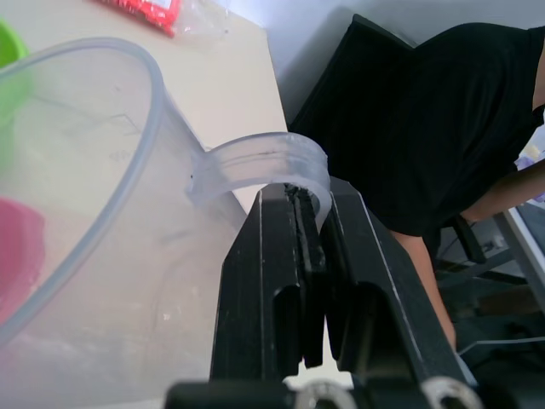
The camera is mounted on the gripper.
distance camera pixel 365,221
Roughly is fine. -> 7 centimetres.
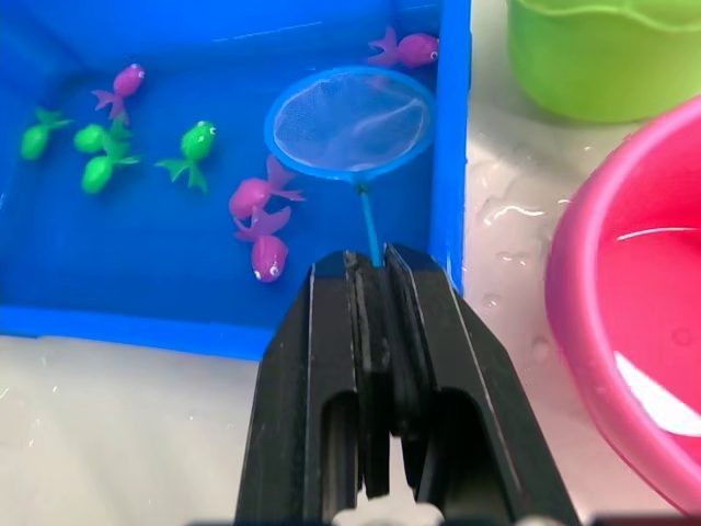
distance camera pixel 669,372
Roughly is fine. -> 16 centimetres.
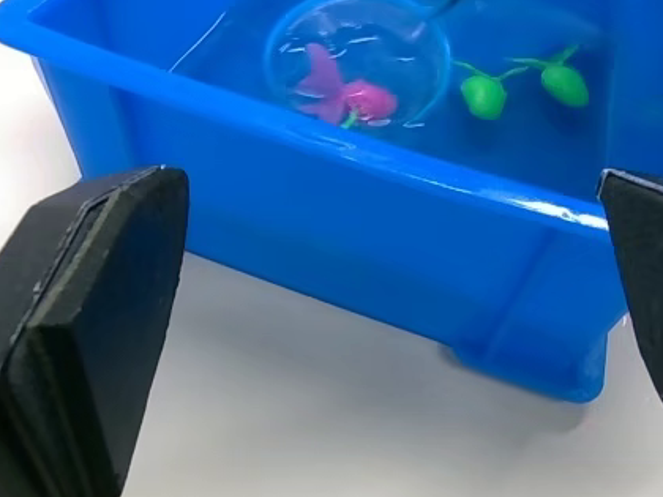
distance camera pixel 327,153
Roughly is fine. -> 15 centimetres.
